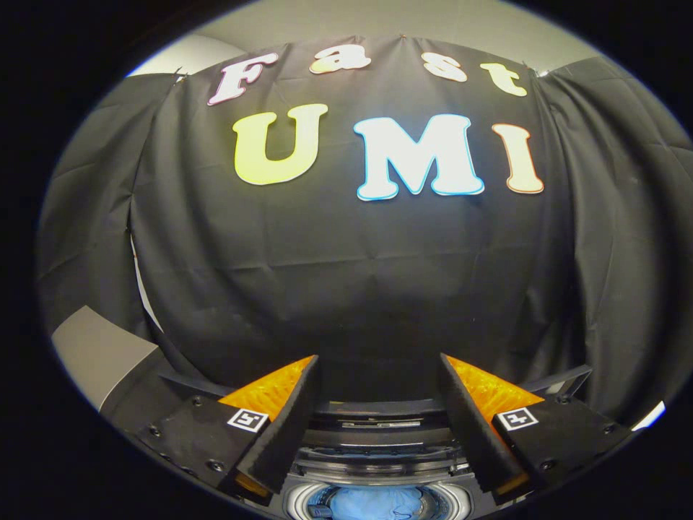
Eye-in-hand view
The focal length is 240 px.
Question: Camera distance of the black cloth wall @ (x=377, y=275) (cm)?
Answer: approximately 67.8 cm

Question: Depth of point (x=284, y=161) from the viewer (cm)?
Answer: approximately 67.0 cm

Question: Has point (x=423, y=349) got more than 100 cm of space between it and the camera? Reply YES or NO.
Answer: NO

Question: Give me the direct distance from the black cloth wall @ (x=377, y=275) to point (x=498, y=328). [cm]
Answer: approximately 47.9 cm

